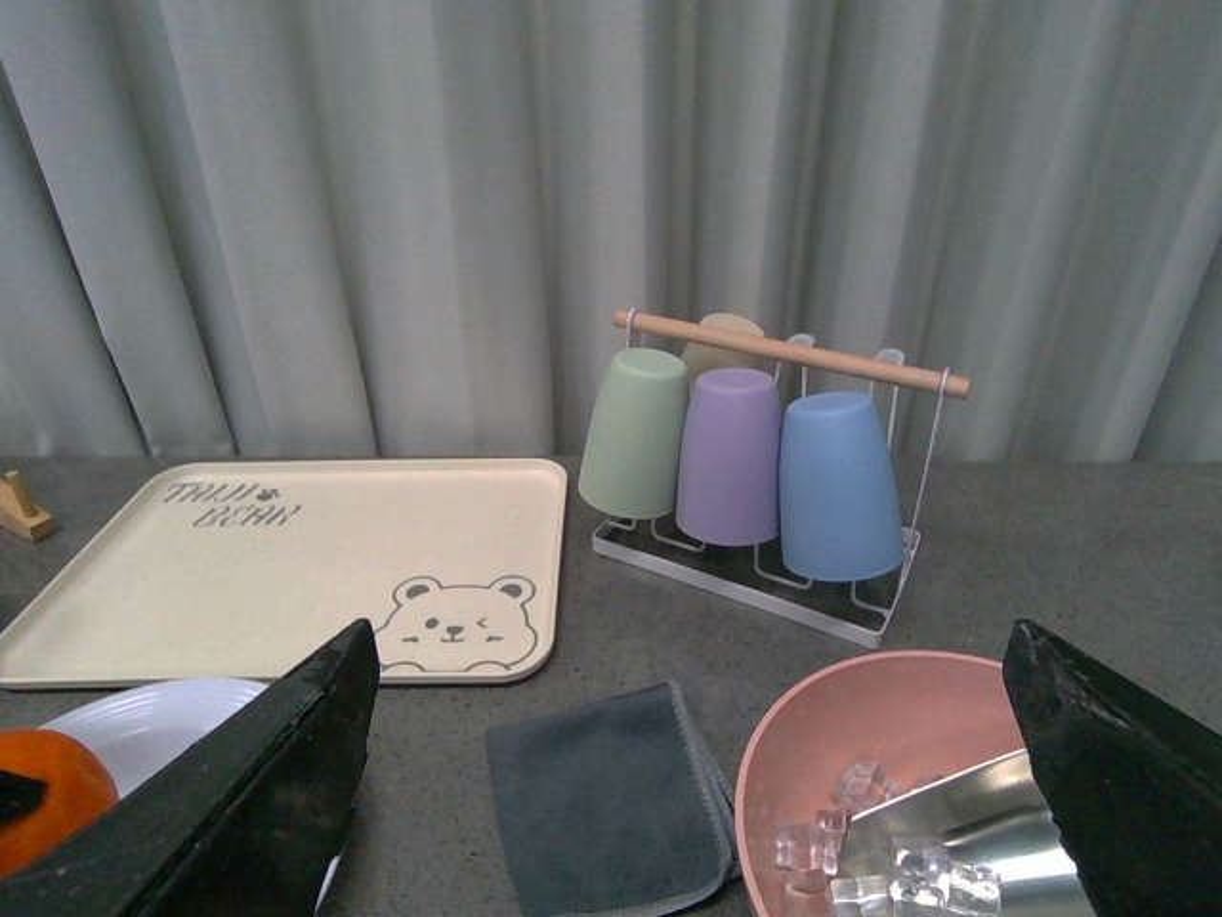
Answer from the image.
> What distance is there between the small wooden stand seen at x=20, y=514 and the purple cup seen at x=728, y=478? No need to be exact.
Estimated: 592 millimeters.
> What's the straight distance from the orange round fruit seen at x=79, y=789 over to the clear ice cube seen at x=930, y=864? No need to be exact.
It comes to 382 millimeters.
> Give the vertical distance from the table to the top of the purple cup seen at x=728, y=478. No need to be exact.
Its top is 165 millimeters up.
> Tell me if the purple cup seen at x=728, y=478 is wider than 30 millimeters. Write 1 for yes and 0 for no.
1
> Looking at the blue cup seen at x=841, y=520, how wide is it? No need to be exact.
About 72 millimeters.
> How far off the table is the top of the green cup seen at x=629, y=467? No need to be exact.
It reaches 163 millimeters.
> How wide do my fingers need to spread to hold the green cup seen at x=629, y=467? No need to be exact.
Close to 72 millimeters.
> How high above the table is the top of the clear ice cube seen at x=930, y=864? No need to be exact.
Its top is 59 millimeters up.
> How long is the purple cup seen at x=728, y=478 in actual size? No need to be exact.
I'd put the purple cup seen at x=728, y=478 at 121 millimeters.
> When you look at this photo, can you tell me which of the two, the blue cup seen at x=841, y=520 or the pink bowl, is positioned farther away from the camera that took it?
The blue cup sits farther back.
